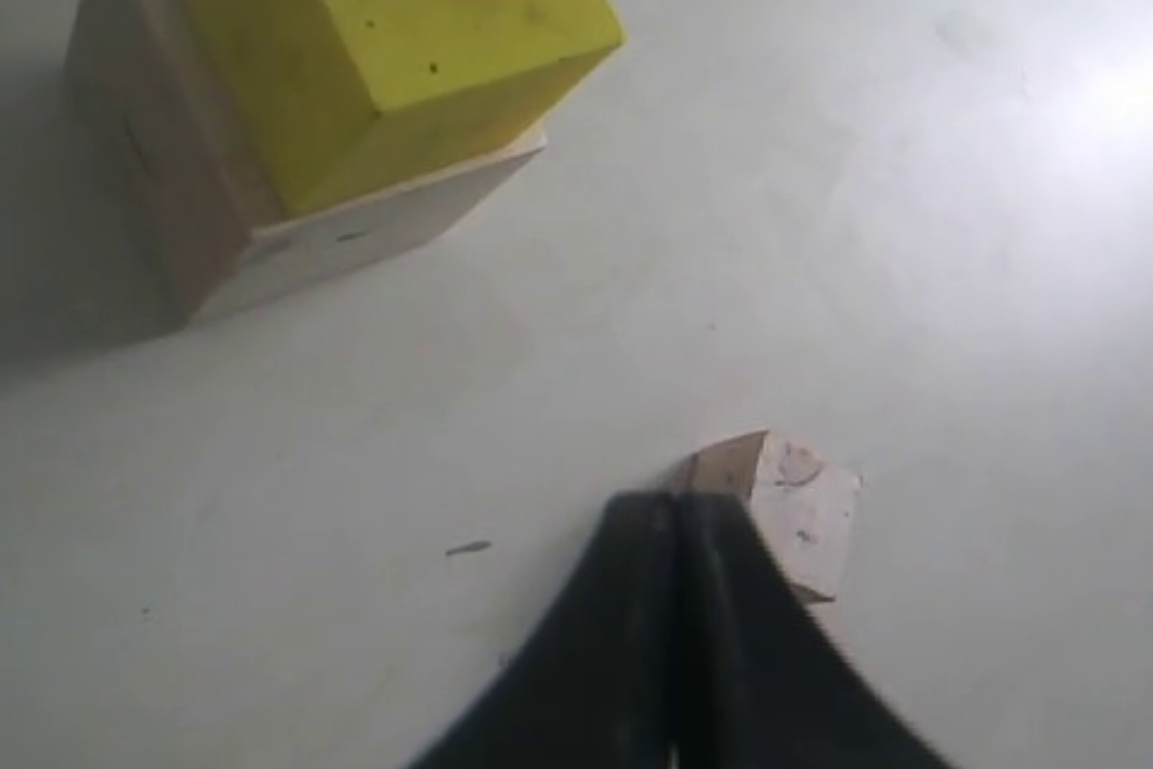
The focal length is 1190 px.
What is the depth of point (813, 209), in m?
0.454
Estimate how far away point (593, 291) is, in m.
0.392
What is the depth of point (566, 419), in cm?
37.2
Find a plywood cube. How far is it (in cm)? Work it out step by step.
Pixel: (801, 499)
Edges: (730, 441), (847, 553)
Apparent size = √((847 − 730)² + (553 − 441)²) = 162 px
Actual size ≈ 4.9 cm
Depth = focal length × actual size / apparent size = 1190 × 4.9 / 162 = 36.0 cm
